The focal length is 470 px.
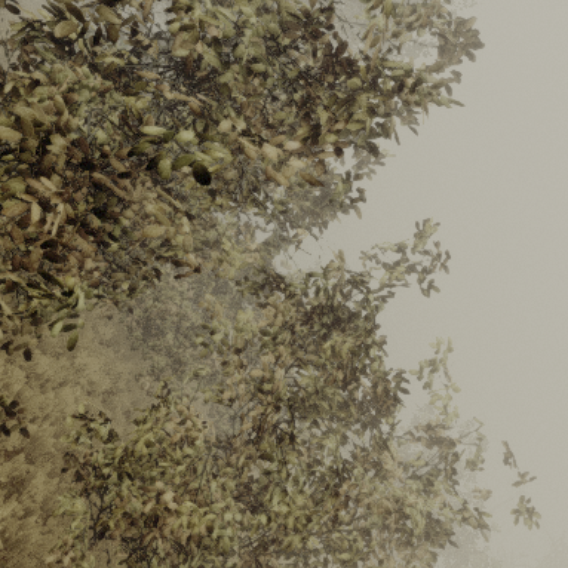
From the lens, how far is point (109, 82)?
484 cm

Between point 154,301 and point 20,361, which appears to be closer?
point 20,361

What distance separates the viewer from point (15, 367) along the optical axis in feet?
24.8

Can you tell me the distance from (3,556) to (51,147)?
5473 mm

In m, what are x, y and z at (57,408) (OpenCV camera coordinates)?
(-3.63, 1.92, 8.04)

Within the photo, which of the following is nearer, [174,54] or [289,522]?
[174,54]

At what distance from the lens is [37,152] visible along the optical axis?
12.2 feet

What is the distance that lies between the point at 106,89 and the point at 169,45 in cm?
88

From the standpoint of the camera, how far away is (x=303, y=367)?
5.16 meters

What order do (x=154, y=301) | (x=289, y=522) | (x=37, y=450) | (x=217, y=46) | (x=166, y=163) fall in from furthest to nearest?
(x=154, y=301)
(x=37, y=450)
(x=289, y=522)
(x=217, y=46)
(x=166, y=163)

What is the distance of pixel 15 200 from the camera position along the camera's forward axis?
4568mm

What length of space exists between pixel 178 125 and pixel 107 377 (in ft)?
24.6

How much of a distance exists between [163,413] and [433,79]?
4.35 meters

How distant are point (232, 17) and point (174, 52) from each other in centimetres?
100

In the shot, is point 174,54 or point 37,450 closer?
point 174,54

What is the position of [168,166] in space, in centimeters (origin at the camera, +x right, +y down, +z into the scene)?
(-61, -63, 246)

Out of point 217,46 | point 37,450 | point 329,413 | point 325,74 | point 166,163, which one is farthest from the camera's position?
point 37,450

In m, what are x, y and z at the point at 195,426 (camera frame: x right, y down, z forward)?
(-0.94, 1.46, 5.29)

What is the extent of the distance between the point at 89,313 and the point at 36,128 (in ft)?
26.8

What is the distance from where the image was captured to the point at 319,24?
3.47 meters

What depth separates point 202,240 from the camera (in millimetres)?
7412

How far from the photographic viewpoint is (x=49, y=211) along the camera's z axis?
3.72 metres

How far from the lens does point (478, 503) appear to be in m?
20.2
